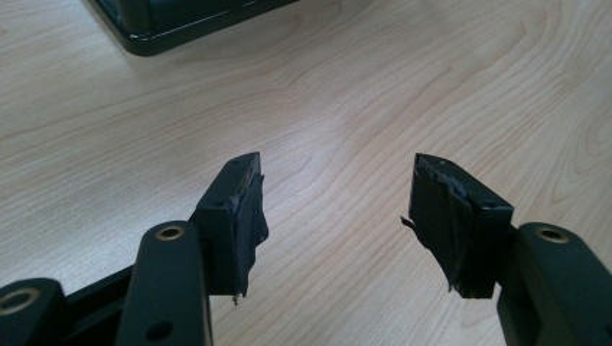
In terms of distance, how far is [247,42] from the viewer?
0.693ft

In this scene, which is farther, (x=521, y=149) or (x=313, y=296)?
(x=521, y=149)

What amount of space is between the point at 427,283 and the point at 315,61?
0.531ft

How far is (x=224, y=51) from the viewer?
203 mm

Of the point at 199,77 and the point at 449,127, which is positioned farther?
the point at 449,127

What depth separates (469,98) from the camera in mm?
251

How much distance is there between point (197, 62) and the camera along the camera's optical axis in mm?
194

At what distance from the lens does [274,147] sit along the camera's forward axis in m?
0.19

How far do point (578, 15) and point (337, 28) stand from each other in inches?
12.50

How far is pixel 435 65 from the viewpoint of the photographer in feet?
0.84

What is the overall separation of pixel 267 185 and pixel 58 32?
5.81 inches

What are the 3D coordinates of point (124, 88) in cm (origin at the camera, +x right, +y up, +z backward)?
(-10.2, 4.7, -17.5)

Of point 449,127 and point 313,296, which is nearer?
point 313,296

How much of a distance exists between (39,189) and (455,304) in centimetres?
22.4

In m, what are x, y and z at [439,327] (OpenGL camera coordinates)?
(0.074, -0.086, -0.172)

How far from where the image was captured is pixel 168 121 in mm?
174

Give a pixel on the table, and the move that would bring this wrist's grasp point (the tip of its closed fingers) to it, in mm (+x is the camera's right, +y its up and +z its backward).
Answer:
(339,169), offset (11, 4, -81)

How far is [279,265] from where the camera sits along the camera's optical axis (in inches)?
6.34
